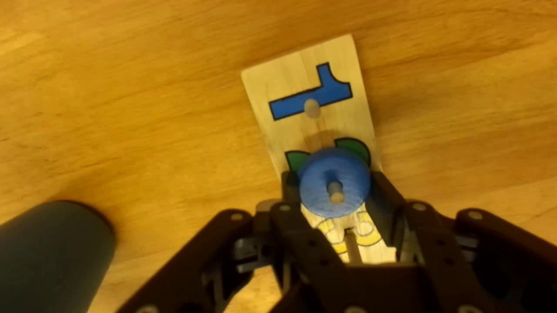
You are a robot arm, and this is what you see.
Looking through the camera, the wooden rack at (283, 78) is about fifteen centimetres away.
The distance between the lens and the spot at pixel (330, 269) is eight centimetres.
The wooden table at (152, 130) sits seventeen centimetres from the camera.
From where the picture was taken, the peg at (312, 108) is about sixteen centimetres away.
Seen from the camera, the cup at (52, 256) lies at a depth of sixteen centimetres.
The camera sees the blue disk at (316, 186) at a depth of fifteen centimetres.
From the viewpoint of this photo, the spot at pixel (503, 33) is fifteen centimetres away.
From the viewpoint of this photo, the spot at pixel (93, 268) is eighteen centimetres away.
